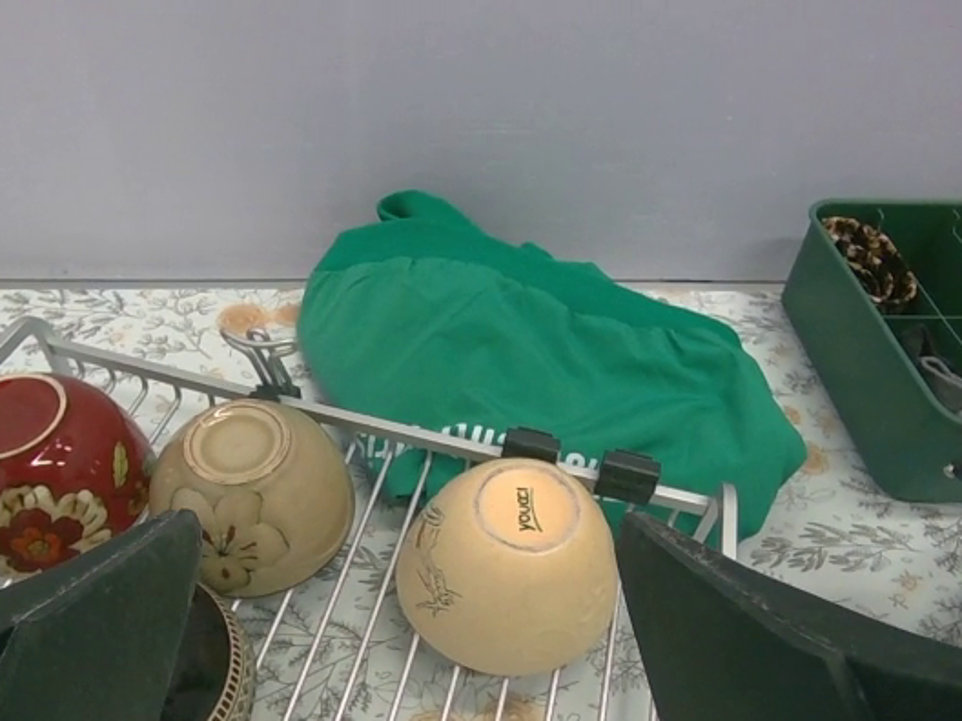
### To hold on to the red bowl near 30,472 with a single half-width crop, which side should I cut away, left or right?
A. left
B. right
B

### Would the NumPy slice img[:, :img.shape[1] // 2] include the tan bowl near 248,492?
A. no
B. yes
B

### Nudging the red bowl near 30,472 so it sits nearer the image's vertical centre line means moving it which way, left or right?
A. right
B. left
A

